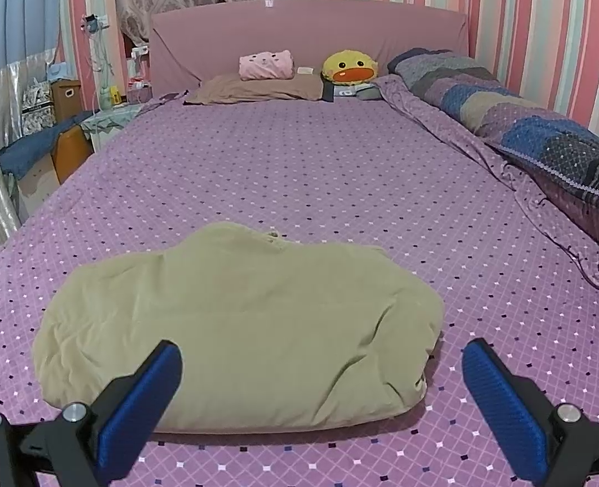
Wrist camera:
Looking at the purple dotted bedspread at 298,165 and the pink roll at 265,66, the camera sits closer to the purple dotted bedspread.
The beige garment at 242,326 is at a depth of 14 in.
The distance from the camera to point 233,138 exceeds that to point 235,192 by 12 in.
